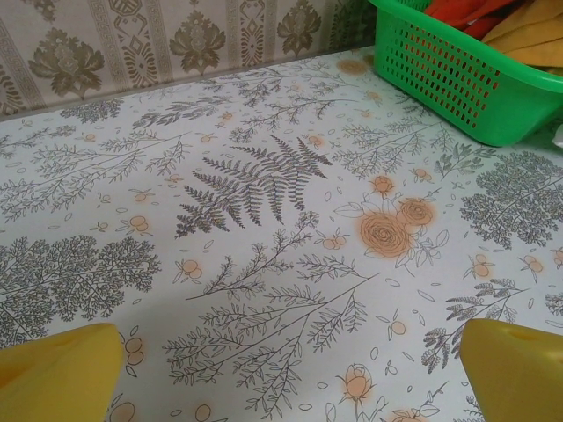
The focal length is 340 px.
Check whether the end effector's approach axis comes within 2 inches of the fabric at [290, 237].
no
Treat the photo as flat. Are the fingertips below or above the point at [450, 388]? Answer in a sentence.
The fingertips appear above the point at [450, 388] in the photo.
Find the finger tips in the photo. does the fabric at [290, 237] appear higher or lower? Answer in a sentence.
In the photo, the fabric at [290, 237] appears higher than the finger tips.
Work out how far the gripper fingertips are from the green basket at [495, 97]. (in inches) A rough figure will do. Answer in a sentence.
The distance from the fingertips to the green basket at [495, 97] is 13 inches.
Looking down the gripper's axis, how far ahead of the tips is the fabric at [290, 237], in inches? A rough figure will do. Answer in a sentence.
In the gripper's forward direction, the gap from the tips to the fabric at [290, 237] measures 6 inches.
